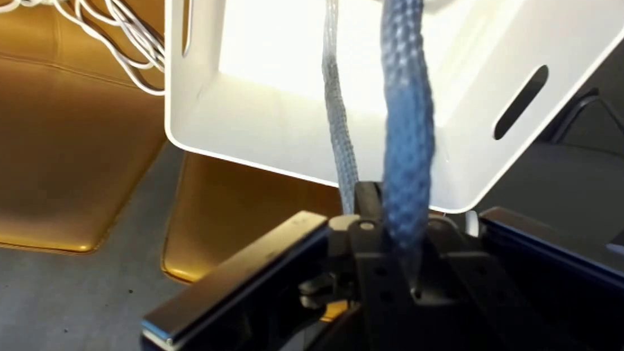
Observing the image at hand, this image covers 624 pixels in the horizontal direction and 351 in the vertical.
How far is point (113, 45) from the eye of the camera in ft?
1.904

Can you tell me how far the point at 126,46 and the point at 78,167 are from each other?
18.5 cm

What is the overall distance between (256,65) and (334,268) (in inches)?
19.78

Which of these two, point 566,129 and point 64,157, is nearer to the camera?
point 64,157

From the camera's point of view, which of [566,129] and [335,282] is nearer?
[335,282]

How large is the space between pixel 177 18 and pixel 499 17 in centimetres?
37.4

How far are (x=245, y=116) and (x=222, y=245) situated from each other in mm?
173

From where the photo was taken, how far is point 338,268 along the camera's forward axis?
0.411ft

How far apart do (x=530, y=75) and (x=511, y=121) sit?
2.51 inches

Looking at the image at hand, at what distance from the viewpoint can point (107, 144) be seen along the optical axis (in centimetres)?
54.8

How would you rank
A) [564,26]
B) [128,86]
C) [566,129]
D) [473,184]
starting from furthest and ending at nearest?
[566,129] → [128,86] → [473,184] → [564,26]

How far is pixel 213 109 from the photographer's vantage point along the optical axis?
0.544m

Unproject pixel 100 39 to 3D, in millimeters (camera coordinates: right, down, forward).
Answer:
(-300, -194, 578)

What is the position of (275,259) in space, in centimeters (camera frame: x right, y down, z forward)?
(-1.0, 2.2, 11.0)

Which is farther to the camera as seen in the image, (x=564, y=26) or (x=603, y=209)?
(x=603, y=209)

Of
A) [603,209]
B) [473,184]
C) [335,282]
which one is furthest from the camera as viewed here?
[603,209]

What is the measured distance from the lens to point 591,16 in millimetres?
381

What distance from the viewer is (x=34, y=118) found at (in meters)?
0.561

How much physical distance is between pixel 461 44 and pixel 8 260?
0.687 m

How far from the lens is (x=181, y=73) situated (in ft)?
1.486

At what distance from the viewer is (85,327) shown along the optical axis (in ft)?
1.784

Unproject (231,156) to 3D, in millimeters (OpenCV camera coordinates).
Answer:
(-98, -23, 502)

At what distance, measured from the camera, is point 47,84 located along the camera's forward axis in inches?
23.41
